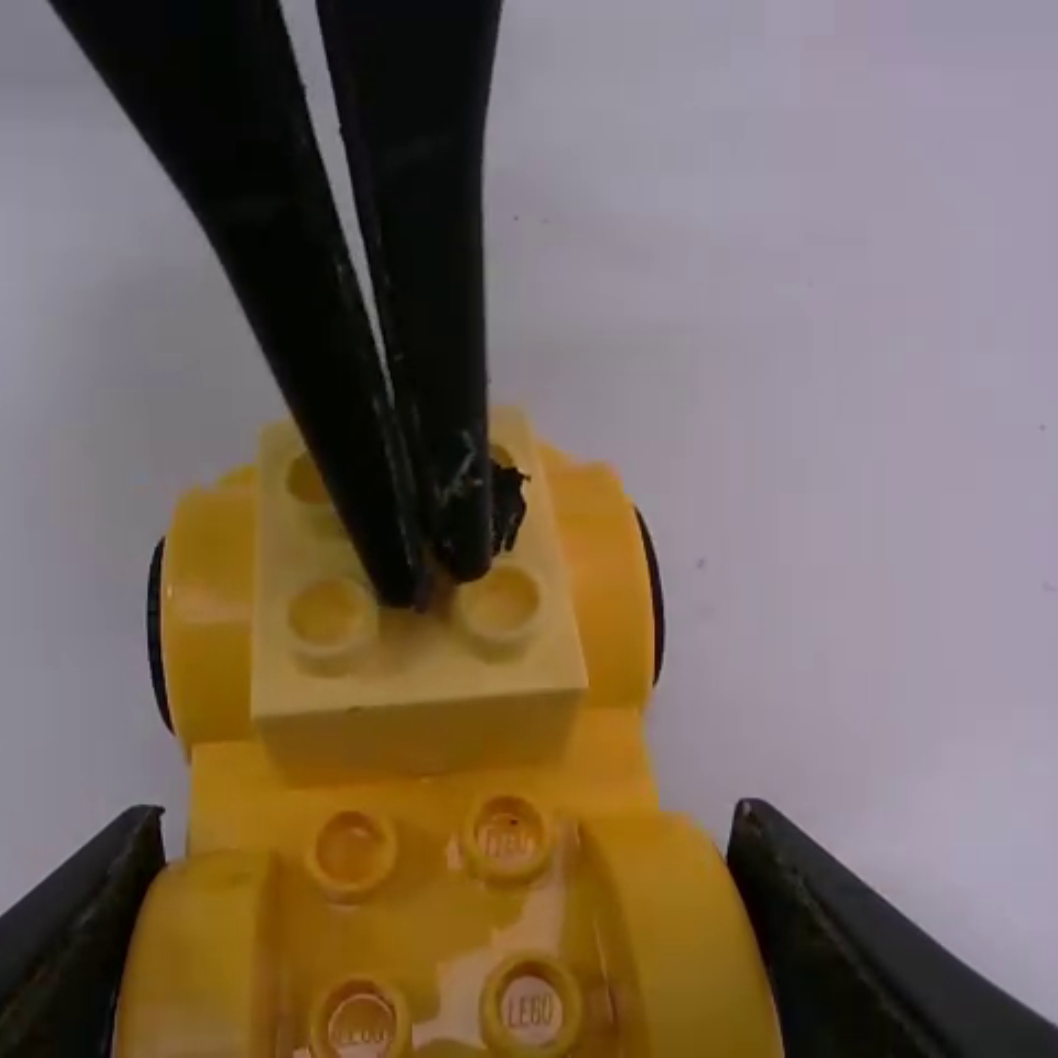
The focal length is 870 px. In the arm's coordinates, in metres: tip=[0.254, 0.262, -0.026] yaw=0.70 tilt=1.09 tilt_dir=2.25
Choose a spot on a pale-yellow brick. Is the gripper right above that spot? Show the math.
Pale-yellow brick: at (415, 735)
Spot straight below the gripper: (456, 856)
Error right in the image ≈ -0.004 m
Error up in the image ≈ 0.007 m
Image right, in the arm's axes = (cos(yaw), sin(yaw)) = (cos(0.70), sin(0.70)) = (0.765, 0.644)
Image up, in the arm's axes = (-sin(yaw), cos(yaw)) = (-0.644, 0.765)
Move = error right × image right + error up × image up = -0.004 × (0.765, 0.644) + 0.007 × (-0.644, 0.765) = (-0.008, 0.003) m
Target = tip + move = (0.254, 0.262) + (-0.008, 0.003) = (0.246, 0.265) m
Length of the move = √((-0.008)² + 0.003²) = 0.009 m
Lined up (within 0.02 m)? 0.009 < 0.02, so yes
